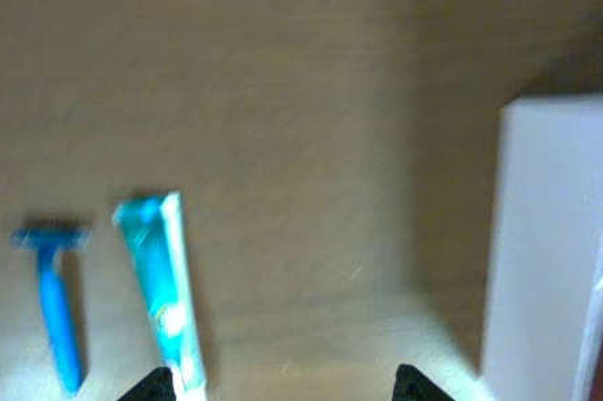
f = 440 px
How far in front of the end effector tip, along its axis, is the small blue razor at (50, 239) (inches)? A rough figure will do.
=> Approx. 6 inches
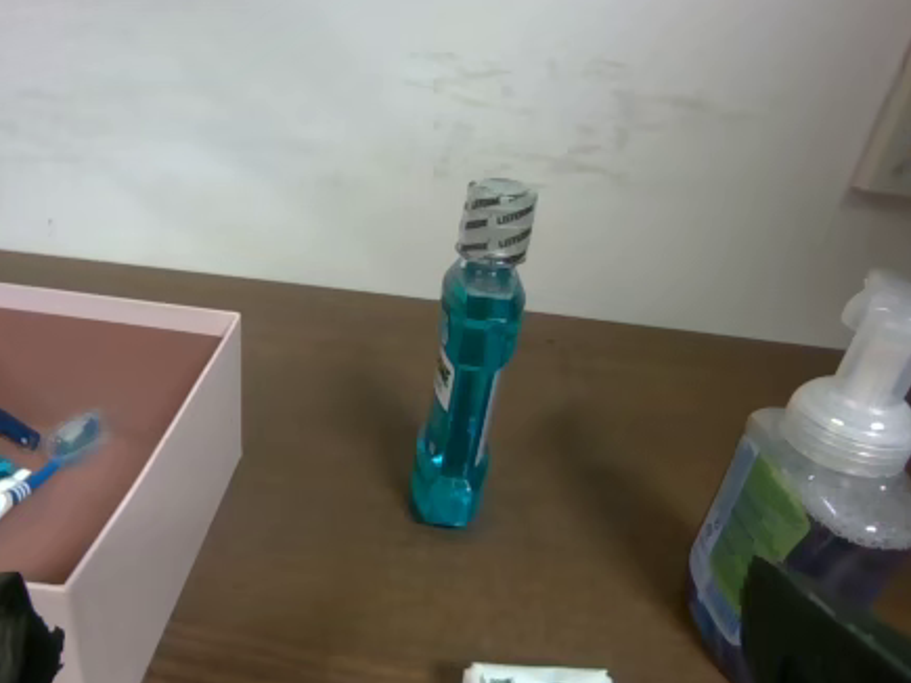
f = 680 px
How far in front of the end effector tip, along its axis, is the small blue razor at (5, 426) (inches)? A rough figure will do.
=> Approx. 10 inches
